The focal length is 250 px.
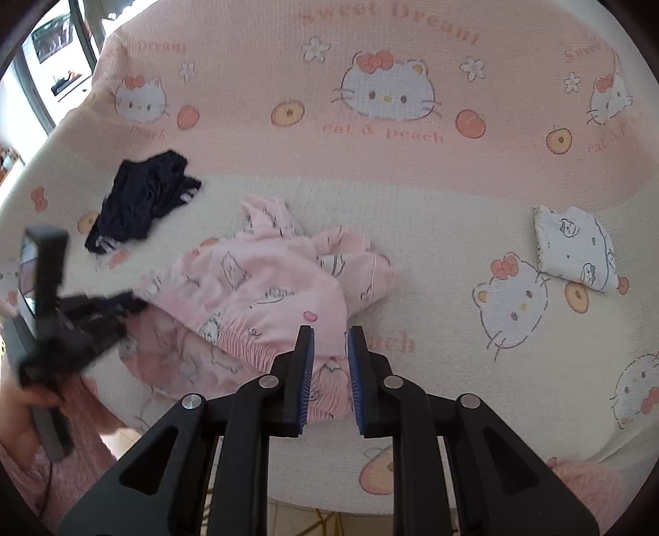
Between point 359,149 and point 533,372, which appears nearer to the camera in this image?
point 533,372

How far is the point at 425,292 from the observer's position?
0.262m

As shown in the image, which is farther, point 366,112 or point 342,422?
point 366,112

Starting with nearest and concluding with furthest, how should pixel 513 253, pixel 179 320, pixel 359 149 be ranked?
pixel 179 320
pixel 513 253
pixel 359 149

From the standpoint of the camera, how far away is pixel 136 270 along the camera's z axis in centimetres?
30.6

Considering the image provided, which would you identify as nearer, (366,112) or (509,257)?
(509,257)

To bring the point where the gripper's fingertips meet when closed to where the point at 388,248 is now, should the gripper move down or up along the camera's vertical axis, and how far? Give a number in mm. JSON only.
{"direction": "up", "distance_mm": 63}

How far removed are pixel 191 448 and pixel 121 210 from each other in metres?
0.482

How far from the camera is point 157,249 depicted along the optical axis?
1.055 ft

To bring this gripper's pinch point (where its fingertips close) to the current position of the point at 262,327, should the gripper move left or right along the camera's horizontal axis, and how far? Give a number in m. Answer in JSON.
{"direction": "left", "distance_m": 0.051}

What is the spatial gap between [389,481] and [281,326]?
184 mm

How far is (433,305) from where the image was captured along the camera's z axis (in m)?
0.255

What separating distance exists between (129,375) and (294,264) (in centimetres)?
27.0

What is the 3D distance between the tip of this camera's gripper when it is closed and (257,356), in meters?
0.078

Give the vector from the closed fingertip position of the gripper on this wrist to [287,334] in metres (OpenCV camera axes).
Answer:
(-0.031, 0.009, 0.048)

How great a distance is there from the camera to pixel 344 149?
0.384 meters

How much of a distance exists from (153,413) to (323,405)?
219mm

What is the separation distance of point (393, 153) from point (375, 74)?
176 millimetres

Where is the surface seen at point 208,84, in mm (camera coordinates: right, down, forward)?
(-272, -423, 411)

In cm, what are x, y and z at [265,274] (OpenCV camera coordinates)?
(-5.4, 0.4, 21.1)

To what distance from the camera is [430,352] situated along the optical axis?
9.11 inches

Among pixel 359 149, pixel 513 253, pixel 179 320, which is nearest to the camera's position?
pixel 179 320

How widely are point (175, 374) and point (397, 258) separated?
0.912 feet

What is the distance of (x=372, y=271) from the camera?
241 mm

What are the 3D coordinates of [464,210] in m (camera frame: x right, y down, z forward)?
(0.192, -0.085, 0.312)

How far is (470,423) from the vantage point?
54mm

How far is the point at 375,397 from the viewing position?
7.2 cm
